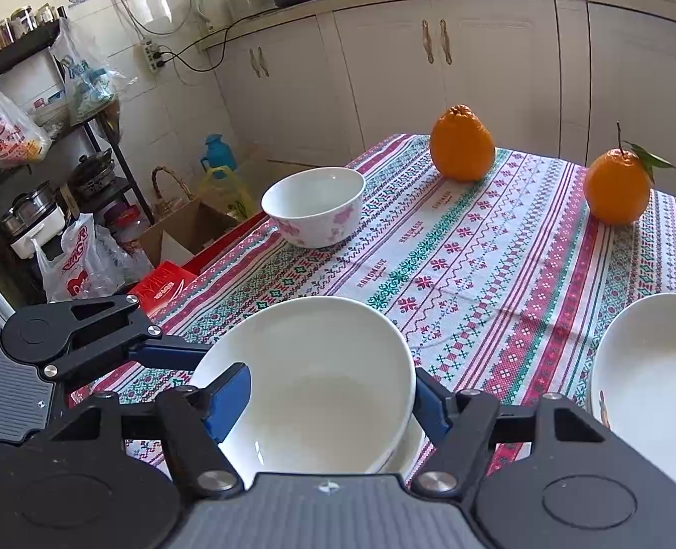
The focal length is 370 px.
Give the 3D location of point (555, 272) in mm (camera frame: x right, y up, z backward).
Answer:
(194, 3, -293)

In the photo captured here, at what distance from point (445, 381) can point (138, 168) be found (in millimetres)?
1714

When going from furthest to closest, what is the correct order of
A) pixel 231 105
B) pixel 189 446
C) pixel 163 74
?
pixel 231 105
pixel 163 74
pixel 189 446

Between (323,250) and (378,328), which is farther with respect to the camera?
(323,250)

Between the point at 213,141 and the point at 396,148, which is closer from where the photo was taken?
the point at 396,148

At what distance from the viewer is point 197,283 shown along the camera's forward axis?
0.391 m

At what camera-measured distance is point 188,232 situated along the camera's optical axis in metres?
1.100

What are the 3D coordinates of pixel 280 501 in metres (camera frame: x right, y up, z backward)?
(-0.009, -0.036, -0.051)

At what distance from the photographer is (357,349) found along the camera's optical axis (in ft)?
0.533

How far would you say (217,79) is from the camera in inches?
65.13

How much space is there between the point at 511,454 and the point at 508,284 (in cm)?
15.9

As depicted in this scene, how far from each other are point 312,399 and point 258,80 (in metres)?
1.663

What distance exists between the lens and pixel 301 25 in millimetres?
1167

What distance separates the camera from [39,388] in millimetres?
125

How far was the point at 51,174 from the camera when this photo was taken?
3.961 ft

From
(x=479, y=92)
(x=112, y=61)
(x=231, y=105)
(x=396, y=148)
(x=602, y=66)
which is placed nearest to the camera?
(x=396, y=148)

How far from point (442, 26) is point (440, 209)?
0.833m

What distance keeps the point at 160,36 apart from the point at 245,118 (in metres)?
0.629

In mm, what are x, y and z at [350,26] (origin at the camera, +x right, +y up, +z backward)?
(47, 839, -1062)

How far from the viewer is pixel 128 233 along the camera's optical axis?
1.321 meters

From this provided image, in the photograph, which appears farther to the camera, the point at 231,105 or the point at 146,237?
the point at 231,105

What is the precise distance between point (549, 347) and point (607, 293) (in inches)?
3.50

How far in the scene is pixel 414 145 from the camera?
21.07 inches
